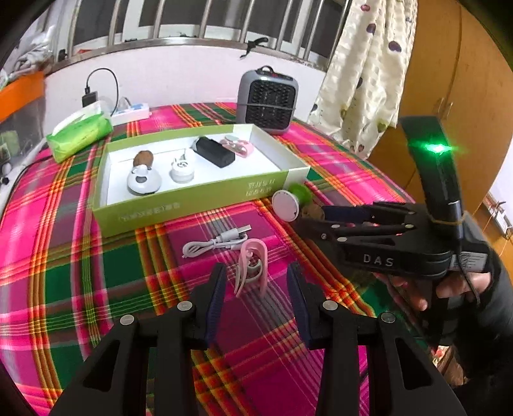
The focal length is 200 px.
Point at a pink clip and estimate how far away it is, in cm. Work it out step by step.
Pixel: (253, 246)
Edges: (237, 267), (267, 269)
Size in pixels = sqrt((267 - 237)**2 + (269 - 267)**2) = 30 px
Physical size ~ 2.3 cm
Distance from the camera = focal length * physical size / size in pixels = 200 * 2.3 / 30 = 15.3 cm
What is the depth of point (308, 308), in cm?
7.7
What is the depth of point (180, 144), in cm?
26.9
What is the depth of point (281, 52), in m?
0.52
